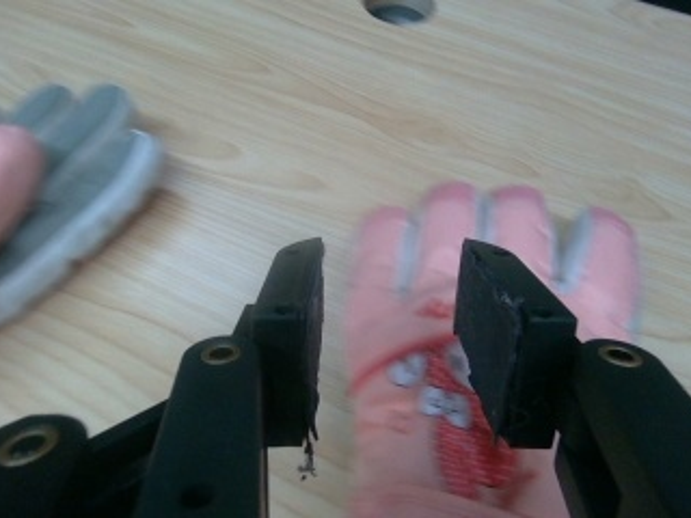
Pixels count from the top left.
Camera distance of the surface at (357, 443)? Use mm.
156
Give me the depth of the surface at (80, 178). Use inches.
7.9
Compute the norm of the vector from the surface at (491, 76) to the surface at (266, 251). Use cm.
17.7
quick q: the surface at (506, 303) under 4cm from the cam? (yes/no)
no
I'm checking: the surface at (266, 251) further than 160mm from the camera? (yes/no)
yes
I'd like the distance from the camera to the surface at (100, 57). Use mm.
277
